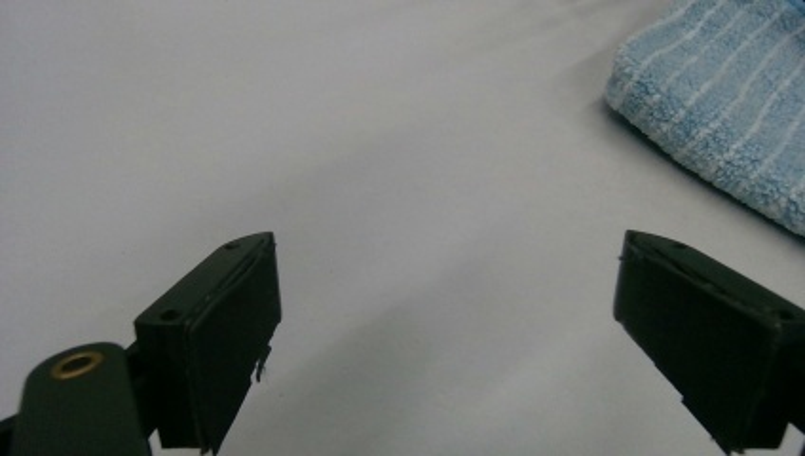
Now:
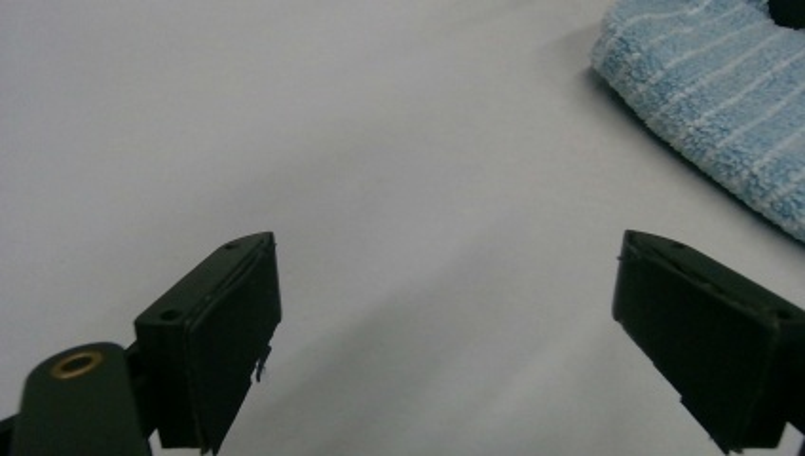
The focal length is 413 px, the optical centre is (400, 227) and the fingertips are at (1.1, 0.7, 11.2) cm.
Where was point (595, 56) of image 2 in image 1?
[612, 97]
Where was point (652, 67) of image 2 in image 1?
[673, 107]
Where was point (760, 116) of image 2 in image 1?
[782, 140]
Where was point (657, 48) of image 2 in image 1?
[675, 86]
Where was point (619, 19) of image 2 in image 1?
[634, 63]
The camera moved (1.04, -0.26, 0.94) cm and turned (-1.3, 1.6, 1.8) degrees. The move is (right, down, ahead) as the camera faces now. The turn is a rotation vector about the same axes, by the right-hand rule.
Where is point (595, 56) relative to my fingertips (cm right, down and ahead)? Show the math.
In image 1: (612, 97)
Lens distortion: too large to triangulate
Depth: about 19.7 cm
Right of the camera = (x - centre x) * depth / focal length = (595 - 400) * 19.7 / 413 = 9.3 cm
Down from the camera = (y - centre y) * depth / focal length = (56 - 227) * 19.7 / 413 = -8.2 cm
From the fingertips = (right, down, depth) - fingertips = (9.3, -8.2, 19.7) - (1.1, 0.7, 11.2) = (8.2, -8.9, 8.5) cm
Is that point where the fingertips would close? no
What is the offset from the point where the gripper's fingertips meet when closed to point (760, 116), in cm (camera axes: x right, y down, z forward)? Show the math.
In image 1: (782, 140)
Lens distortion: small
Corrected for the turn = (782, 140) rotated by (1.3, -1.6, -1.8) degrees = (760, 121)
Disparity in y = 121 - 116 = 5 px, too small to triangulate
Depth: about 17.9 cm
Right of the camera: about 15.8 cm
Down from the camera: about -4.8 cm
From the fingertips = (right, down, depth) - fingertips = (15.8, -4.8, 17.9) - (1.1, 0.7, 11.2) = (14.7, -5.5, 6.7) cm
Is that point where the fingertips would close? no
